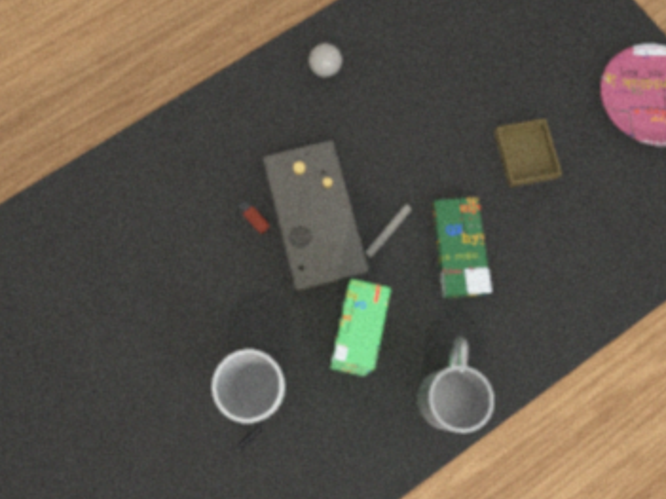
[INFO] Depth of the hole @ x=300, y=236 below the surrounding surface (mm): 11
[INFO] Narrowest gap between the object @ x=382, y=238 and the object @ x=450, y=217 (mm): 27
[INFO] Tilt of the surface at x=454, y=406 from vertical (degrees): 90
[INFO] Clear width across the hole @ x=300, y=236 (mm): 29
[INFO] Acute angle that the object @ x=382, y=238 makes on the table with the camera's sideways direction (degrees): 50
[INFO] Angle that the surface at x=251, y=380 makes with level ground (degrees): 0
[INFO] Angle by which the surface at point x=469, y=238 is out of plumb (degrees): 90
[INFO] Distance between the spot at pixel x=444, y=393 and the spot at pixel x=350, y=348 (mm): 204
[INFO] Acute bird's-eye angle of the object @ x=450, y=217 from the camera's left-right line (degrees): 85
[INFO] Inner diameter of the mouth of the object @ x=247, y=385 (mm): 69
